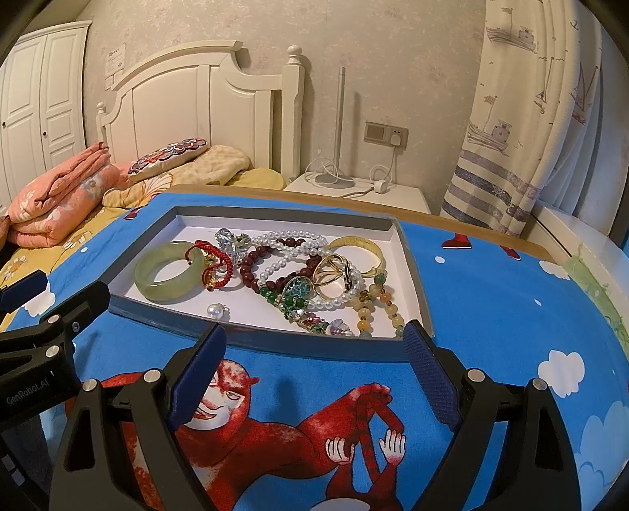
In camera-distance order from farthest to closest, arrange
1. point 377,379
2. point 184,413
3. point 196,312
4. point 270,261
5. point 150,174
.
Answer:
point 150,174 > point 270,261 > point 196,312 > point 377,379 > point 184,413

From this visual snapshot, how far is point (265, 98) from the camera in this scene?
0.865 metres

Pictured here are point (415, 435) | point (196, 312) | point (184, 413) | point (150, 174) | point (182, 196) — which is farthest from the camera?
point (150, 174)

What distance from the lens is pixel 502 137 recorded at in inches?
19.16

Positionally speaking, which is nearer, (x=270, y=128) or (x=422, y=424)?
(x=422, y=424)

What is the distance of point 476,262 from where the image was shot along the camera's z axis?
0.882 feet

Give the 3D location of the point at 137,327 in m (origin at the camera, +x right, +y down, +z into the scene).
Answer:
(-0.156, 0.062, 0.170)

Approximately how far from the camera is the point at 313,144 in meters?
0.987

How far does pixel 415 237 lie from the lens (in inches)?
12.04

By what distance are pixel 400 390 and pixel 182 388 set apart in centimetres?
14.0

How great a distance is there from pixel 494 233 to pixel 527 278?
13.2 cm

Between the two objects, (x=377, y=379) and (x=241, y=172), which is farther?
(x=241, y=172)

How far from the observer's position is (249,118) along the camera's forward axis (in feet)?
3.075

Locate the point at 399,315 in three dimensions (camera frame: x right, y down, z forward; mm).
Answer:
(69, 49, 190)

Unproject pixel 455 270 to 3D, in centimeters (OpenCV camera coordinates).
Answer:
(16.5, 1.7, 25.5)

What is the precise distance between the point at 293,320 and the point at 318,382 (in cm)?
5.5

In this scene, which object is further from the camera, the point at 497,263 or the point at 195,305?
the point at 497,263

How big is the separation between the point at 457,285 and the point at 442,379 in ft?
0.657

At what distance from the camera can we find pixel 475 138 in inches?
21.90

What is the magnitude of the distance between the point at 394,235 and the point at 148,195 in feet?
2.796

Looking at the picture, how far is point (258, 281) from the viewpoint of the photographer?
0.206m

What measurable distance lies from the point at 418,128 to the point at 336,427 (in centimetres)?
102.6

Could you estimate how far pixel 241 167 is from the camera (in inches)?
38.20
